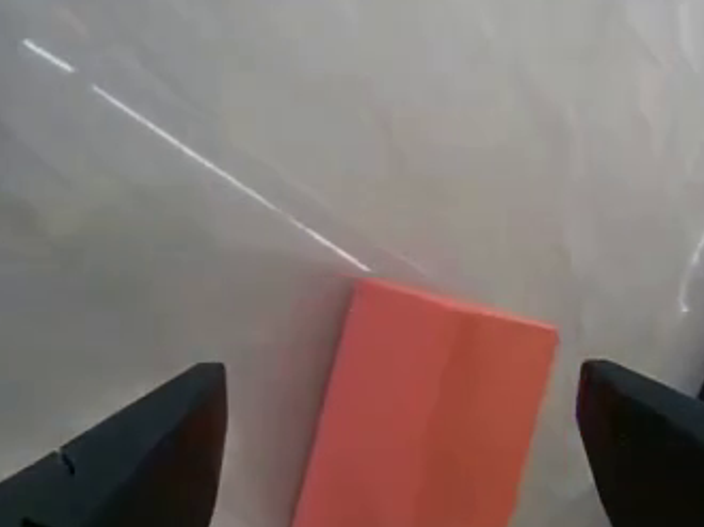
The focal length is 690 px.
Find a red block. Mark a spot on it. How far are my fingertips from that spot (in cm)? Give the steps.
Where the fingertips would meet: pixel (420, 396), depth ≈ 10.9 cm
Red block: pixel (440, 363), depth ≈ 11.9 cm
Forward = object depth − fingertip depth = 11.9 − 10.9 = 1.0 cm
Right of the fingertips ≈ 0.4 cm
Down from the fingertips ≈ -0.4 cm
Straight-line distance = √(forward² + right² + down²) = √(1.0² + 0.4² + (-0.4)²) = 1.1 cm
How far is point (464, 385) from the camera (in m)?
0.122
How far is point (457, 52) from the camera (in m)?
0.141
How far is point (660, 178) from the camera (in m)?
0.181
